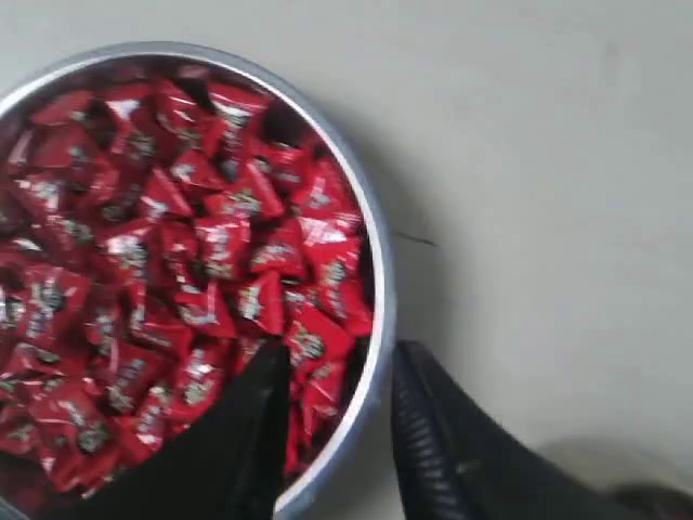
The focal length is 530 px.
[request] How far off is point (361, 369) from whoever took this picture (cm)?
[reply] 23.4 cm
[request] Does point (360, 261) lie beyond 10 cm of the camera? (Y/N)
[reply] Y
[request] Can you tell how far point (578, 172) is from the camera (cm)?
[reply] 26.7 cm
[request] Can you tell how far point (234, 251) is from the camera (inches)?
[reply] 10.3 in
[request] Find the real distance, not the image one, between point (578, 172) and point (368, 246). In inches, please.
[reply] 4.5 in
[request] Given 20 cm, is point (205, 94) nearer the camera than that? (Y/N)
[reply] N
